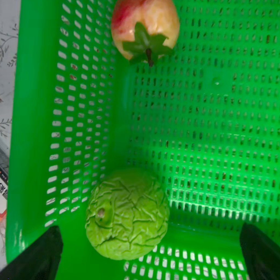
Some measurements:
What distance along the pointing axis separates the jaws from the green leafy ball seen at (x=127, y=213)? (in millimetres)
35 millimetres

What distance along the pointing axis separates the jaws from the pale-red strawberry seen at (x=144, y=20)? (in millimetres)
105 millimetres

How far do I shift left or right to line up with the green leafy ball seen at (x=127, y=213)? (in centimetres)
1.7 centimetres left

